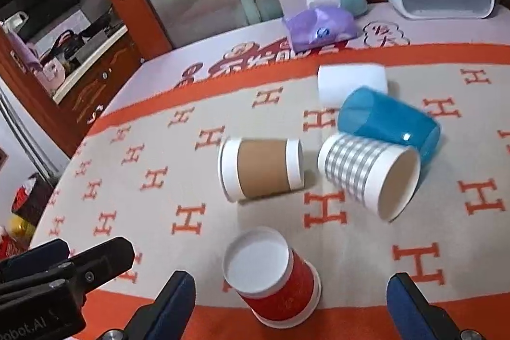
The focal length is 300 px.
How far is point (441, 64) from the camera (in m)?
0.422
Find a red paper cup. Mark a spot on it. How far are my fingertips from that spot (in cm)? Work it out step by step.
Where the fingertips would meet: at (293, 284), depth ≈ 12.9 cm
Red paper cup: at (268, 274), depth ≈ 21.0 cm
Ahead = object depth − fingertip depth = 21.0 − 12.9 = 8.1 cm
Right of the fingertips ≈ -1.7 cm
Down from the fingertips ≈ 1.6 cm
Straight-line distance = √(ahead² + right² + down²) = √(8.1² + (-1.7)² + 1.6²) = 8.4 cm
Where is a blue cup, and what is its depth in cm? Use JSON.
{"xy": [369, 114], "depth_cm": 31.0}
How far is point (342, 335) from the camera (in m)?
0.241
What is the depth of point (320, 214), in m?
0.320
